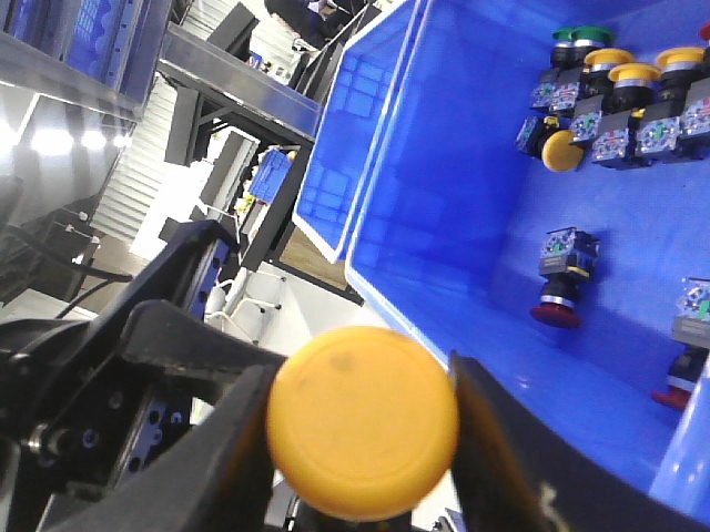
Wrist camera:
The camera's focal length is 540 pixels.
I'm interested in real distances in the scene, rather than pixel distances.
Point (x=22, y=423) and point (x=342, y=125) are 34.8 inches apart.
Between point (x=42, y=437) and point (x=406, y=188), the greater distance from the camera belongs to point (x=406, y=188).
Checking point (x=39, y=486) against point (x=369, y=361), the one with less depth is point (x=369, y=361).
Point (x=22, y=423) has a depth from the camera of 6.1 inches.
